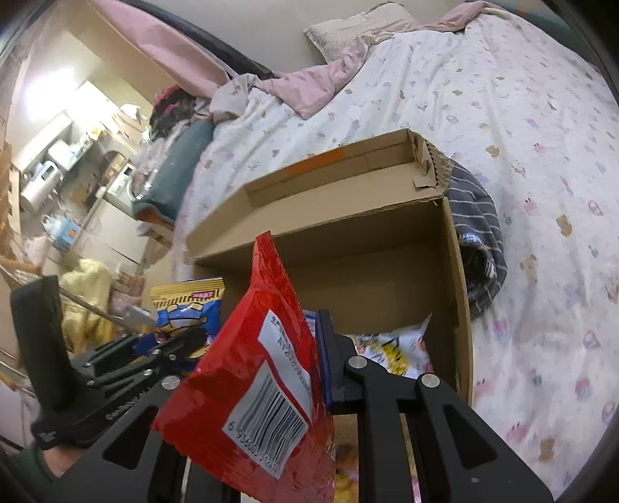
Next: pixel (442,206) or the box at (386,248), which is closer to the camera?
Pixel (442,206).
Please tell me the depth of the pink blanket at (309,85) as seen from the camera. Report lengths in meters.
0.622 meters.
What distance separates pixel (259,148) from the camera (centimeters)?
55.0 centimeters.
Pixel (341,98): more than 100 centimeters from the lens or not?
No.
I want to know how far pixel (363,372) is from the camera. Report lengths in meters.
0.071 meters.
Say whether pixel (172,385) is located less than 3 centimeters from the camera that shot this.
No.
